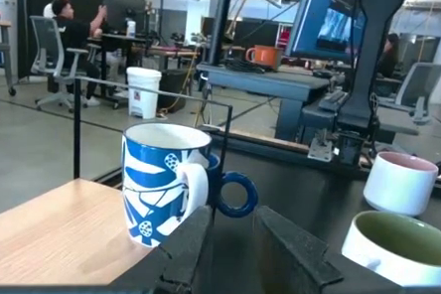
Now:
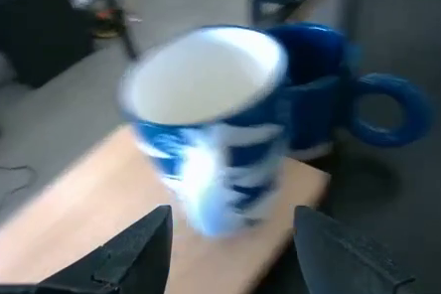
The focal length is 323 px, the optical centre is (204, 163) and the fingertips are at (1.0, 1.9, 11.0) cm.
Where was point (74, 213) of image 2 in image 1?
[25, 233]
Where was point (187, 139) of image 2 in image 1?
[181, 158]
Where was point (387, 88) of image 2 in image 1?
[238, 179]
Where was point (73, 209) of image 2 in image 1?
[22, 231]
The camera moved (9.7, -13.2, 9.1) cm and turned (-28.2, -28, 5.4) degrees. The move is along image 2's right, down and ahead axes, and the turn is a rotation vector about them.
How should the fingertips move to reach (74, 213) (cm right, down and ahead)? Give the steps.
Same point in image 1: (25, 233)
Lens distortion: small
Without the rotation = (25, 233) rotated by (28.2, 28, -5.4) degrees = (199, 77)
Parallax in y = 77 − 213 = -136 px
Pixels from centre = 77 − 163 = -86 px
Depth = (focal length × move down − pixels from centre × move ahead) ÷ parallax = (323 × (-13.2) − (-86) × 9.1) ÷ (-136) = (-4263.6 − (-782.6)) ÷ (-136) = -3481 ÷ (-136) = 25.6 cm
Right of the camera = (x − centre x) × depth ÷ focal length = (74 − 204) × 25.6 ÷ 323 = -10.3 cm
Down from the camera = (y − centre y) × depth ÷ focal length = (213 − 163) × 25.6 ÷ 323 = 4.0 cm
From the fingertips = (right, down, depth) − fingertips = (-10.3, 4.0, 25.6) − (1.0, 1.9, 11.0) = (-11.3, 2.1, 14.6) cm
Would the fingertips close on that exact spot? no
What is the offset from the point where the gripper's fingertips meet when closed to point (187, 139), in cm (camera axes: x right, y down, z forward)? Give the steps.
Same point in image 1: (181, 158)
Lens distortion: small
Without the rotation = (181, 158) rotated by (28.2, 28, -5.4) degrees = (351, -36)
Parallax in y = -36 − 139 = -175 px
Pixels from centre = -36 − 163 = -199 px
Depth = (focal length × move down − pixels from centre × move ahead) ÷ parallax = (323 × (-13.2) − (-199) × 9.1) ÷ (-175) = (-4263.6 − (-1810.9)) ÷ (-175) = -2452.7 ÷ (-175) = 14.0 cm
Right of the camera = (x − centre x) × depth ÷ focal length = (187 − 204) × 14.0 ÷ 323 = -0.7 cm
Down from the camera = (y − centre y) × depth ÷ focal length = (139 − 163) × 14.0 ÷ 323 = -1.0 cm
From the fingertips = (right, down, depth) − fingertips = (-0.7, -1.0, 14.0) − (1.0, 1.9, 11.0) = (-1.7, -2.9, 3.0) cm
Would the fingertips close on that exact spot? no
